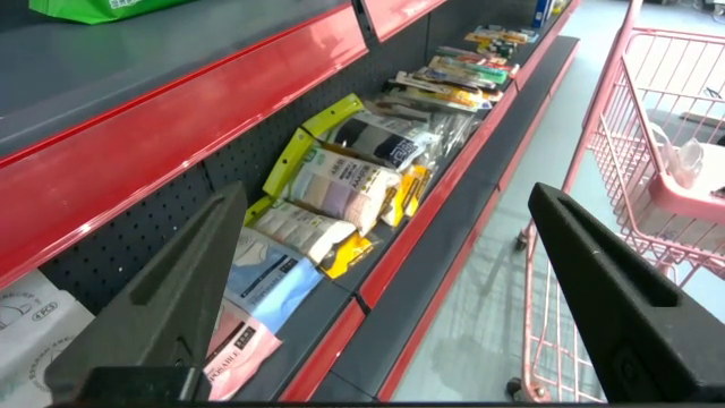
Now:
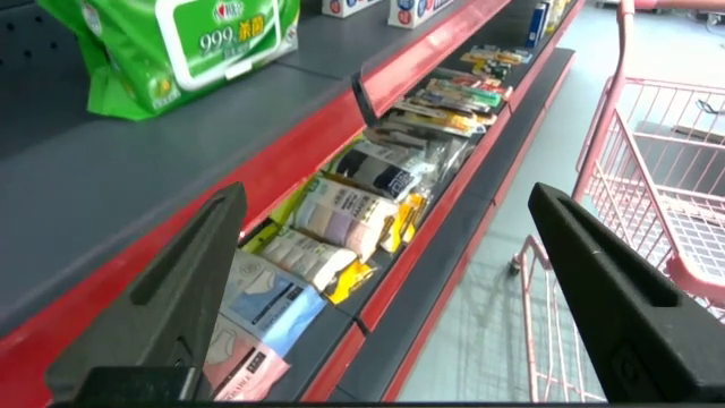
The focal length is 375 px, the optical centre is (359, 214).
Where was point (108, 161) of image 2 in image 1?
[49, 57]
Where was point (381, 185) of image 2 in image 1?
[382, 154]
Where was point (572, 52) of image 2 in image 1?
[577, 40]
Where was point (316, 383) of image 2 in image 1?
[311, 361]
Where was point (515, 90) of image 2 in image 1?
[522, 68]
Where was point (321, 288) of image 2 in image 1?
[317, 261]
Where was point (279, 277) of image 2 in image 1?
[272, 249]
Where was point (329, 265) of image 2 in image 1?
[326, 237]
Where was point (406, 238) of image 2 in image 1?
[408, 212]
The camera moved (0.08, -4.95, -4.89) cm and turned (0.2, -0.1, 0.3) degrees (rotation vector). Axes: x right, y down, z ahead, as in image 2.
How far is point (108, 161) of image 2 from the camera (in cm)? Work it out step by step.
Match in image 1: (49, 57)
Lens distortion: small
Corrected for the turn = (49, 57) rotated by (-0.2, 0.1, -0.3) degrees = (50, 60)
Shift in y = 60 - 161 = -101 px
Pixels from centre = 60 - 214 = -154 px
Depth = (focal length * move down - pixels from centre * move ahead) / shift = (375 * (-4.95) - (-154) * (-4.89)) / (-101) = (-1856.25 - 753.06) / (-101) = -2609.31 / (-101) = 25.8 cm
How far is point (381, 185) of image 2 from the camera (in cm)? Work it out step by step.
Match in image 1: (382, 154)
Lens distortion: small
Corrected for the turn = (382, 154) rotated by (-0.2, 0.1, -0.3) degrees = (382, 155)
Shift in y = 155 - 185 = -30 px
Pixels from centre = 155 - 214 = -59 px
Depth = (focal length * move down - pixels from centre * move ahead) / shift = (375 * (-4.95) - (-59) * (-4.89)) / (-30) = (-1856.25 - 288.51) / (-30) = -2144.76 / (-30) = 71.5 cm
